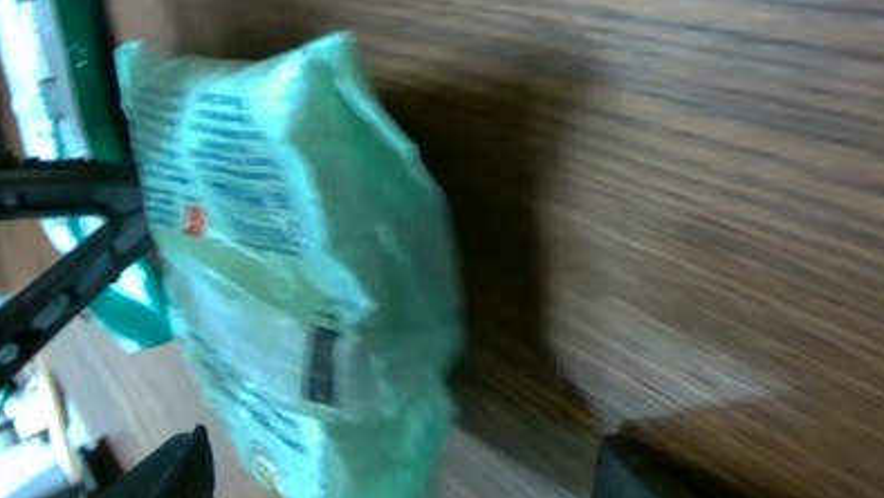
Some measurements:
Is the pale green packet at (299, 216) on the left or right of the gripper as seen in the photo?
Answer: Left
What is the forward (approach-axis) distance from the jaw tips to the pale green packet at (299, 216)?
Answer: 1.5 centimeters
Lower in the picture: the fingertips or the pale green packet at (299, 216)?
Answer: The fingertips
